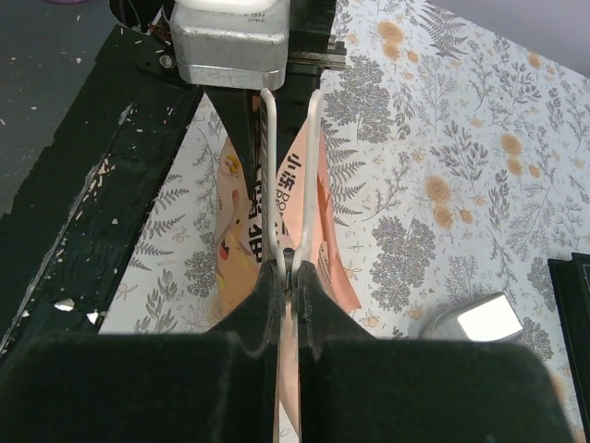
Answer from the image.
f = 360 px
How far away from the viewer does the surface at (30, 85) sit? No need to be exact.
0.40 metres
Estimate how far from the lens the surface at (384, 279) is. No need to be exact.
0.43 metres
What's the distance to the surface at (404, 64) from the camera position? No need to be exact.
0.57 metres
what is distance of the surface at (123, 39) to the camera
No need to be exact.
0.45 metres
When you look at this picture and think about how far things are from the camera, which would you say is nearer, the surface at (433, 22) or the surface at (475, 304)?
The surface at (475, 304)
